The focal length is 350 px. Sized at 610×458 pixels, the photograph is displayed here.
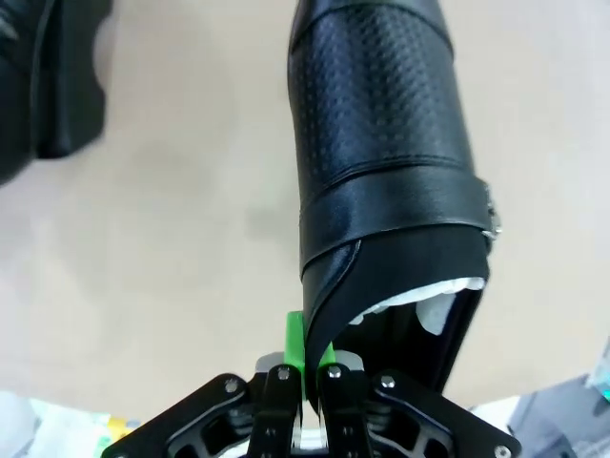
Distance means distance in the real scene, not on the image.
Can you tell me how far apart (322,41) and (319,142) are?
0.144ft

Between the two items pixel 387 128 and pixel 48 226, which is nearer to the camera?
pixel 387 128

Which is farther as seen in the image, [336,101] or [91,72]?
[91,72]

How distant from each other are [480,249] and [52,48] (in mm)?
297

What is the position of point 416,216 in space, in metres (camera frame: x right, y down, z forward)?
(0.038, -0.007, 0.112)

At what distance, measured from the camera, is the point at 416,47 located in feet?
0.402

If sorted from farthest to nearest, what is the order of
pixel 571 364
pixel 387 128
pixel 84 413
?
pixel 84 413
pixel 571 364
pixel 387 128

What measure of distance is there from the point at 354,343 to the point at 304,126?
107mm

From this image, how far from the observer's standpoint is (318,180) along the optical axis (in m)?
0.129

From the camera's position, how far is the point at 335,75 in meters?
0.125

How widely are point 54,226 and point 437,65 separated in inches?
14.63

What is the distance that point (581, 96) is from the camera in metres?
0.290

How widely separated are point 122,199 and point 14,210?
0.153 metres

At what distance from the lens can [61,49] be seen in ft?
0.606

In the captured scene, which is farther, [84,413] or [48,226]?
[84,413]

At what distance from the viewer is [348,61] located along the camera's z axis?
0.122 metres

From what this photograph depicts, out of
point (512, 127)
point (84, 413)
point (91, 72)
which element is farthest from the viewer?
point (84, 413)

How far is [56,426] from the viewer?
0.467 meters

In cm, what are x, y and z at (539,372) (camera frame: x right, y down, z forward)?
(35.3, 20.4, 40.3)

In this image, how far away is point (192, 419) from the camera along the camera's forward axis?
0.291ft

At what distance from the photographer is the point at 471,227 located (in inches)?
4.60

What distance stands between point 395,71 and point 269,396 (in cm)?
12.3

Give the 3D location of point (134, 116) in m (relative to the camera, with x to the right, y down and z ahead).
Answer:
(-0.155, -0.109, 0.278)
